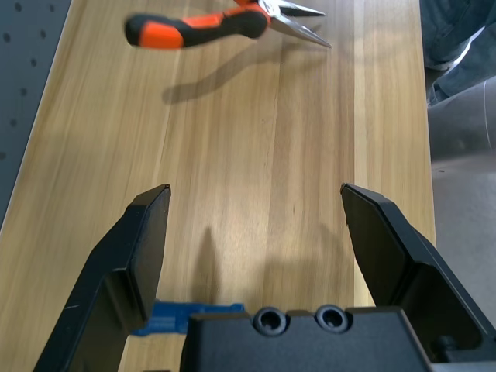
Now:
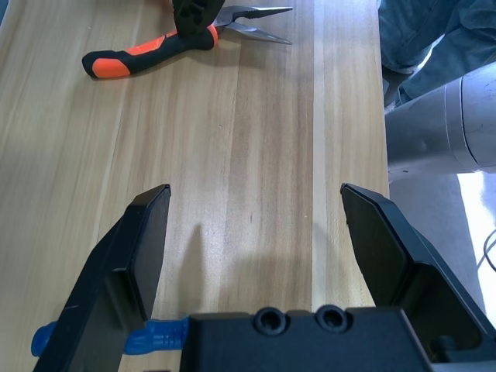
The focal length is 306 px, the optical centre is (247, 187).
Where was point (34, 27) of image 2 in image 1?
[91, 32]
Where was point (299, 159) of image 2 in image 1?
[341, 153]
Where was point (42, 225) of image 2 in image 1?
[98, 213]
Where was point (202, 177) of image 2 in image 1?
[246, 169]
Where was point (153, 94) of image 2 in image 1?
[198, 92]
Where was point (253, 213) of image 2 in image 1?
[296, 205]
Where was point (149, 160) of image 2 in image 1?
[195, 154]
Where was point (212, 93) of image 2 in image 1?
[255, 90]
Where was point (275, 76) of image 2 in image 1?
[316, 72]
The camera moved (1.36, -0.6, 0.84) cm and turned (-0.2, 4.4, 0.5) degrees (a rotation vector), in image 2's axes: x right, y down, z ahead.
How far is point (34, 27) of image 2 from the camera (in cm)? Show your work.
Match in image 1: (91, 32)
Lens distortion: small
Without the rotation = (91, 32) rotated by (0.2, -4.4, -0.5) degrees = (58, 25)
Disparity in x = 58 - 34 = 24 px
Pixels from centre = 58 - 247 = -189 px
Depth = (focal length * move right - pixels from centre * move ahead) / disparity = (306 * 1.36 - (-189) * 0.84) / 24 = (416.16 - (-158.76)) / 24 = 574.92 / 24 = 24.0 cm
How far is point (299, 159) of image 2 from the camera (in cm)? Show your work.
Match in image 1: (341, 153)
Lens distortion: small
Without the rotation = (341, 153) rotated by (0.2, -4.4, -0.5) degrees = (316, 152)
Disparity in x = 316 - 299 = 17 px
Pixels from centre = 316 - 247 = 69 px
Depth = (focal length * move right - pixels from centre * move ahead) / disparity = (306 * 1.36 - 69 * 0.84) / 17 = (416.16 - 57.96) / 17 = 358.2 / 17 = 21.1 cm
